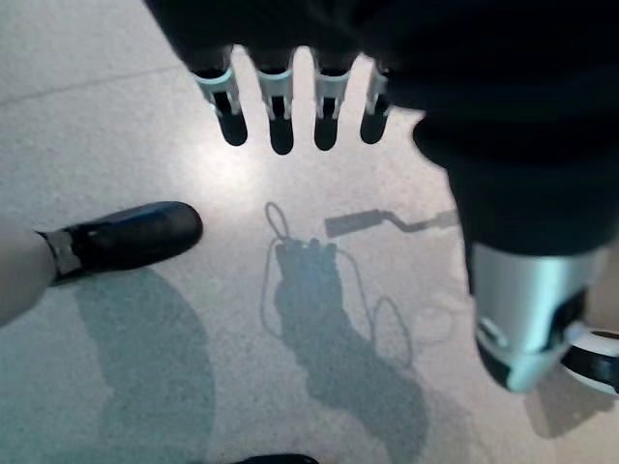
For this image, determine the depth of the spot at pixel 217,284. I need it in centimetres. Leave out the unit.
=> 39.9
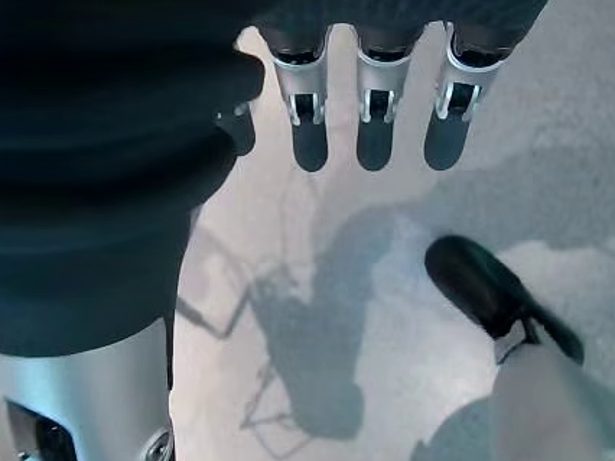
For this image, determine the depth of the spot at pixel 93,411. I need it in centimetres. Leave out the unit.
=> 9.8
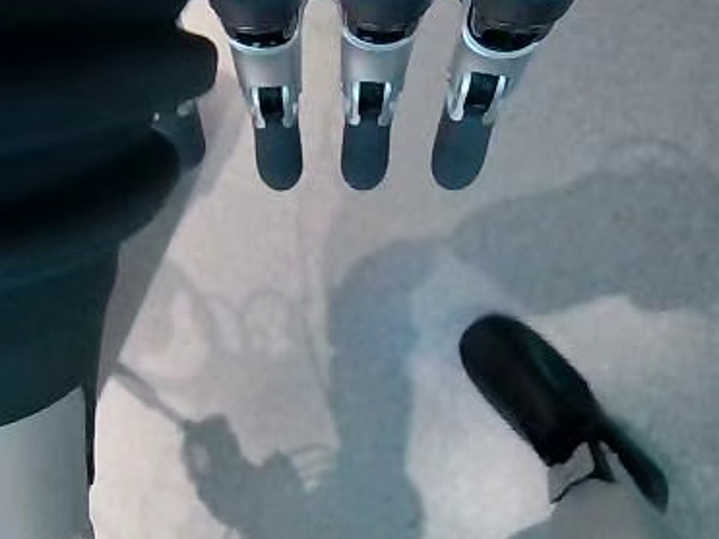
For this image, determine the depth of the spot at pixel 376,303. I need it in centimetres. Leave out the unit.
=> 62.2
